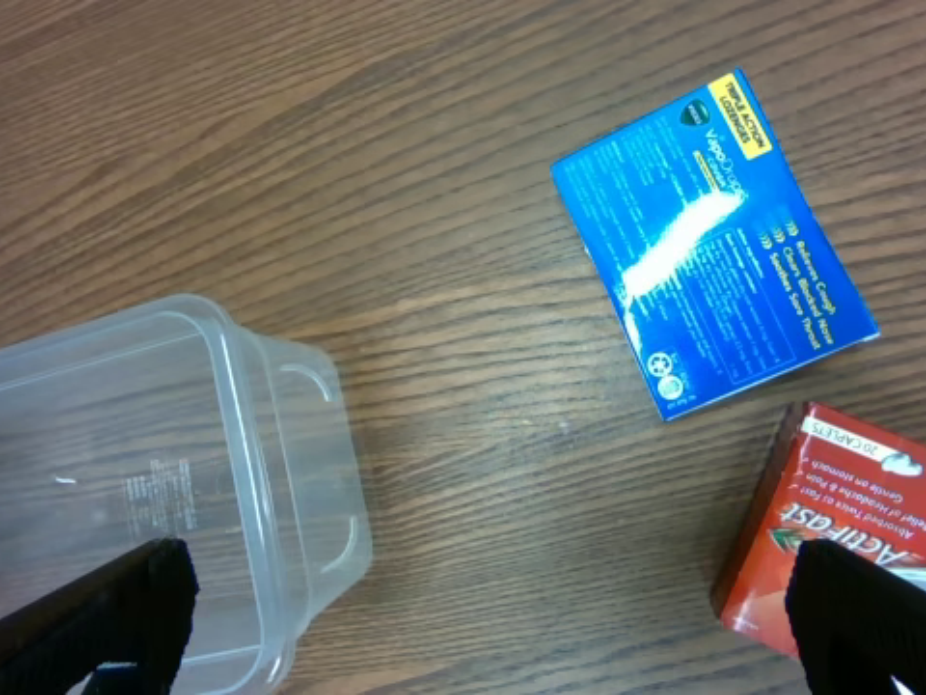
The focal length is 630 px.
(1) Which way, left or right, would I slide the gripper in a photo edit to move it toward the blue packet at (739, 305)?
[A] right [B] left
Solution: A
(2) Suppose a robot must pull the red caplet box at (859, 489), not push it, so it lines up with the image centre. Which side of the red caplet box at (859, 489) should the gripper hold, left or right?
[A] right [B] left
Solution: B
